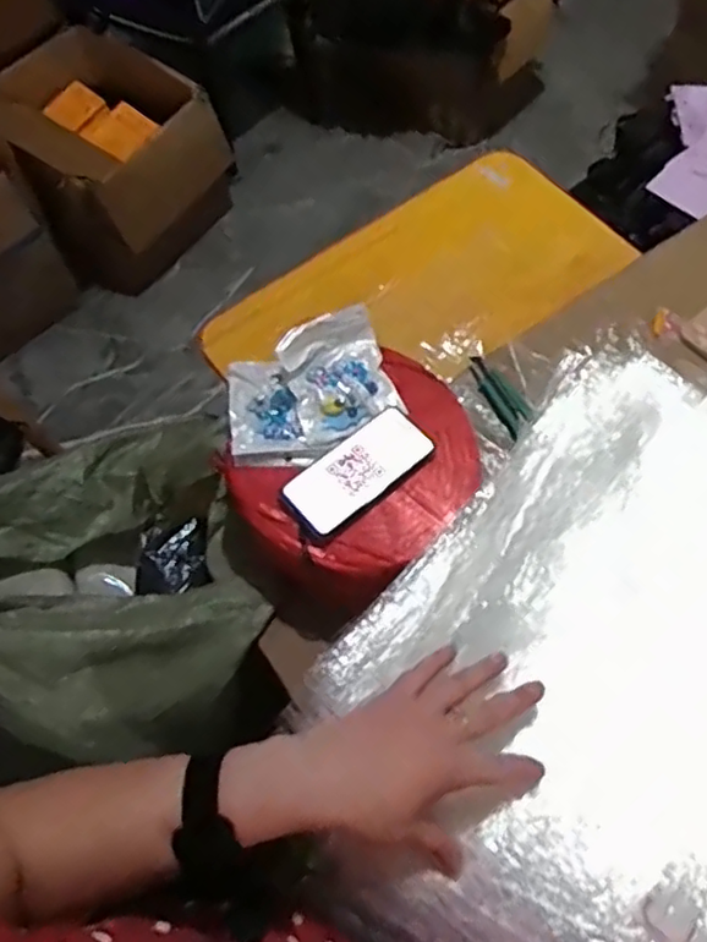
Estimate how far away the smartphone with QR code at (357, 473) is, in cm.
80.6
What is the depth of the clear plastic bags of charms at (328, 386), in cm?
83.3
